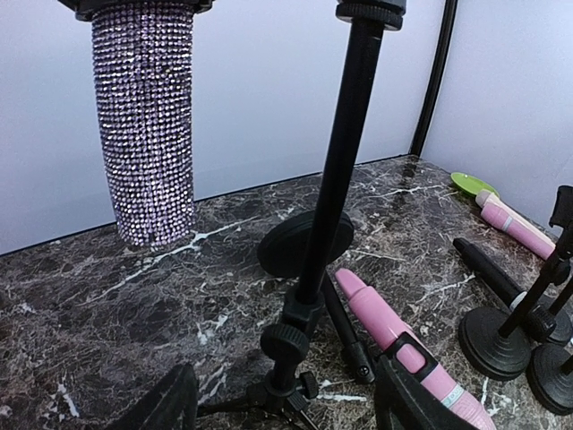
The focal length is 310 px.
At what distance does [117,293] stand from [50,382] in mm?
131

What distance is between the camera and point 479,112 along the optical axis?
74.8 cm

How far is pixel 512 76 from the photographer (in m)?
0.629

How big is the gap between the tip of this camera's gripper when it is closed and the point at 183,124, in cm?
9.6

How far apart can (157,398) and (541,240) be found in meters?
0.712

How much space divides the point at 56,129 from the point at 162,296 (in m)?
0.262

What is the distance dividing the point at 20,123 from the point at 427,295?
58.3cm

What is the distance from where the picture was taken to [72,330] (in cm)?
25.5

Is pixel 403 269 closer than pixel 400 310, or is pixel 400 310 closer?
pixel 400 310

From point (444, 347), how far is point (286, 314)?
0.274 metres

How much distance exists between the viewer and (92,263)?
34.0 cm

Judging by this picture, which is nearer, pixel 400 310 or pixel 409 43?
pixel 400 310

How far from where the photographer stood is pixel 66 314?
26.9 cm

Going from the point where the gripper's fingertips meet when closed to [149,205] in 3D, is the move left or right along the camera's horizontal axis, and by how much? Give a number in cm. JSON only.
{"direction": "left", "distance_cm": 5.2}

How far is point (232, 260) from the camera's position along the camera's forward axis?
1.276 feet

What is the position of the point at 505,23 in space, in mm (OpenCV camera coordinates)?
(646, -549, 587)

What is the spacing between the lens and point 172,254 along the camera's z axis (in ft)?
1.247

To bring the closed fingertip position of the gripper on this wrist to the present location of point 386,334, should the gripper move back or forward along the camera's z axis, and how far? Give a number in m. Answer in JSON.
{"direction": "forward", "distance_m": 0.161}

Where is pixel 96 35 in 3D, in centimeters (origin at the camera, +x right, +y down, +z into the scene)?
(-6.2, -6.1, 7.9)

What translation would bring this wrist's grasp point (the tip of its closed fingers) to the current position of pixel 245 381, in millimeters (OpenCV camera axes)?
(-33, 95, 158)

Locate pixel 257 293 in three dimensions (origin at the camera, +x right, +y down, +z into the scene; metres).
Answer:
(-0.025, 0.088, 0.347)

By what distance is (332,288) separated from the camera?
0.304 meters

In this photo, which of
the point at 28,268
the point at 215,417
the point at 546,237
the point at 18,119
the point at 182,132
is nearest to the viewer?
the point at 182,132

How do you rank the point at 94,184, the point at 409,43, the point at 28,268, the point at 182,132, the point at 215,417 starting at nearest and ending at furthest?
the point at 182,132
the point at 215,417
the point at 28,268
the point at 94,184
the point at 409,43

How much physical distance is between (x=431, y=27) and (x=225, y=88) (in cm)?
68.4

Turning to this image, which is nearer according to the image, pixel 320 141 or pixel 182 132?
pixel 182 132

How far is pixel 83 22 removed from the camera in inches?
10.82
